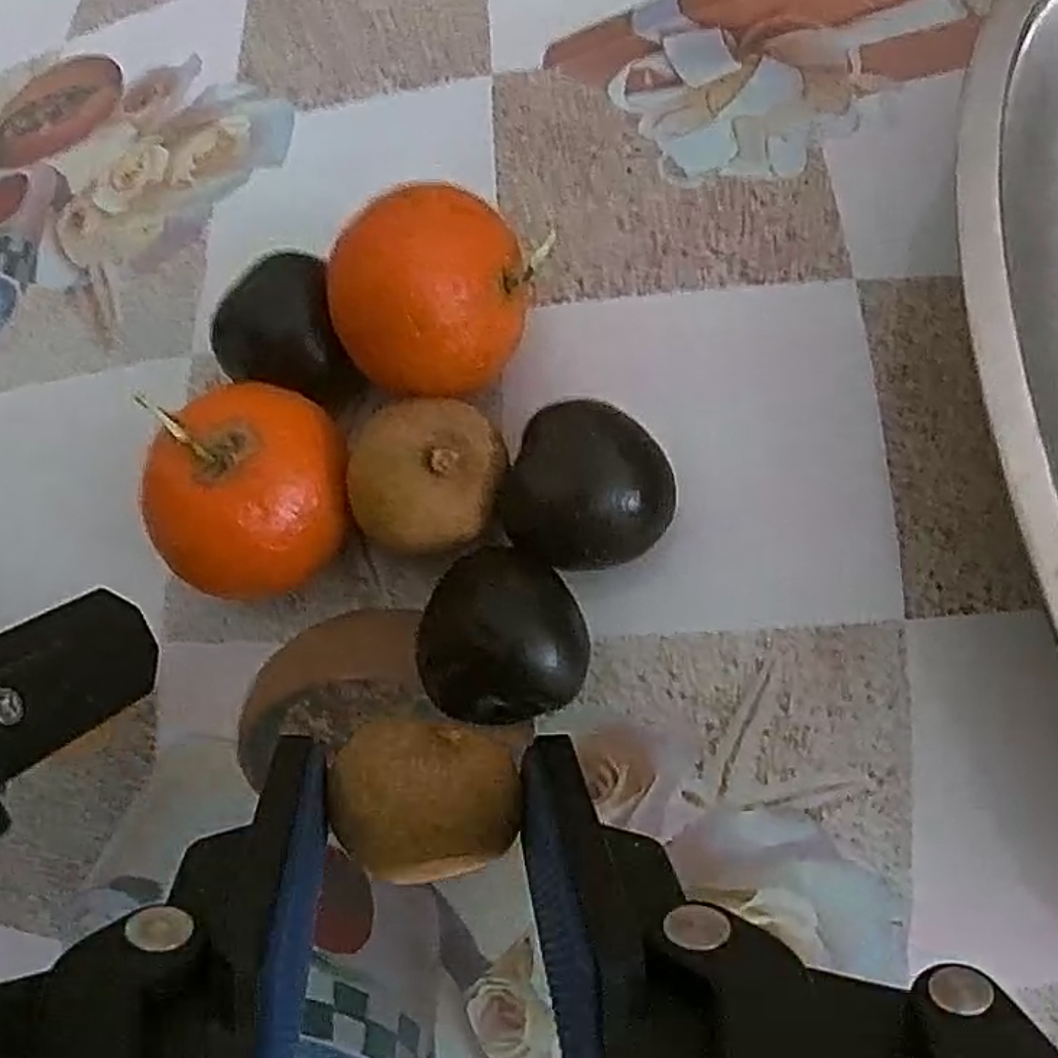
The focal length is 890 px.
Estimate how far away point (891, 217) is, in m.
0.140
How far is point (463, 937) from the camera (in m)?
0.132
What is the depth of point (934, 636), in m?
0.122
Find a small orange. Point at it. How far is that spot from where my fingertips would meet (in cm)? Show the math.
Where the fingertips would meet: at (421, 780), depth ≈ 12.9 cm
Small orange: at (244, 477), depth ≈ 13.4 cm
Forward = object depth − fingertip depth = 13.4 − 12.9 = 0.5 cm
Right of the fingertips ≈ -2.7 cm
Down from the fingertips ≈ -4.5 cm
Total distance = √(forward² + right² + down²) = √(0.5² + (-2.7)² + (-4.5)²) = 5.3 cm
